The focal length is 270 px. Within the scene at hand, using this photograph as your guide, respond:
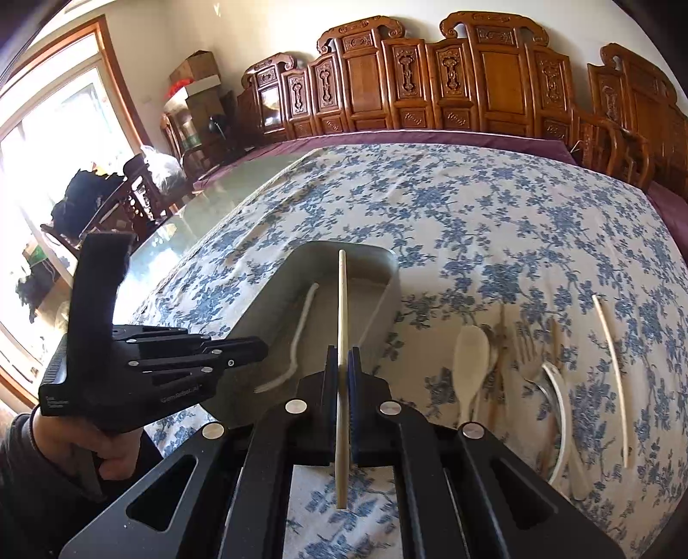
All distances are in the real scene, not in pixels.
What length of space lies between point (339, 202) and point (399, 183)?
4.71 inches

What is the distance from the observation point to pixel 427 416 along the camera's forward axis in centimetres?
18.8

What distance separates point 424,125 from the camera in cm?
106.9

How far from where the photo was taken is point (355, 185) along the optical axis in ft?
1.60

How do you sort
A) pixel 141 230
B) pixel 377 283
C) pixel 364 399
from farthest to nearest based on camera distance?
1. pixel 141 230
2. pixel 377 283
3. pixel 364 399

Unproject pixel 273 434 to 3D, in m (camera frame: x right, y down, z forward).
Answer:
(-0.019, 0.039, 0.063)

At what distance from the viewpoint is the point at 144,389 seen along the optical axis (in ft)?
0.34

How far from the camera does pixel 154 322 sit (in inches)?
14.44

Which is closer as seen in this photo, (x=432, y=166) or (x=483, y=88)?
(x=432, y=166)

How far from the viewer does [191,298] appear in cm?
37.9

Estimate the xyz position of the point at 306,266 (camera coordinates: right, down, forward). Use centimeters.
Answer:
(-4.1, -2.7, 30.4)

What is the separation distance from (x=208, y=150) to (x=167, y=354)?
184.1 centimetres

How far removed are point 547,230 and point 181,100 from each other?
2178mm

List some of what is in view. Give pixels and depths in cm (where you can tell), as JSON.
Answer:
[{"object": "wooden fork", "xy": [501, 340], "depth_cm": 21.1}, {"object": "pale chopstick", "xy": [342, 327]}, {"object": "pale spoon", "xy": [471, 361], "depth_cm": 20.0}, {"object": "white spoon", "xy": [565, 416]}, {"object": "grey oblong tray", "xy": [379, 301]}]

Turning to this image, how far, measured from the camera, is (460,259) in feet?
0.96

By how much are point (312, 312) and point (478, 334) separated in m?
0.17

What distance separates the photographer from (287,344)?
271 mm

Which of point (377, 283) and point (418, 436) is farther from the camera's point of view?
point (377, 283)
